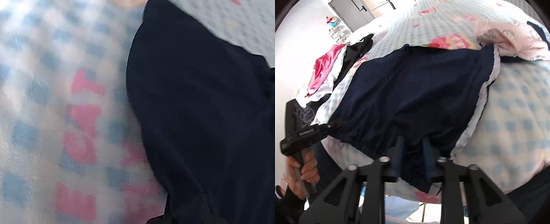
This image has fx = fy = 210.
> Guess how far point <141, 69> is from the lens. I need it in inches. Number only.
6.4
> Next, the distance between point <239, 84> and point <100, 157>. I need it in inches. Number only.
6.2
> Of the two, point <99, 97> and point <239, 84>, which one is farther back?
point <239, 84>
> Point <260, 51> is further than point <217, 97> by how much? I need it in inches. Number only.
5.5
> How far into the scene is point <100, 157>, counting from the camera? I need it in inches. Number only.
4.7
